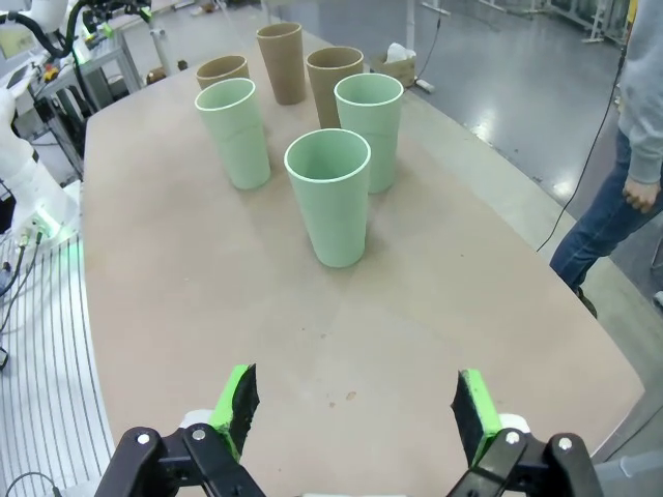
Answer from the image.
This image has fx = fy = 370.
estimated width of the green cup at (327, 161) = 7.5 cm
farther target (the green cup at (327, 161), the tan cup at (280, 40)) = the tan cup
real distance the tan cup at (280, 40) to the green cup at (327, 161) = 34.9 cm
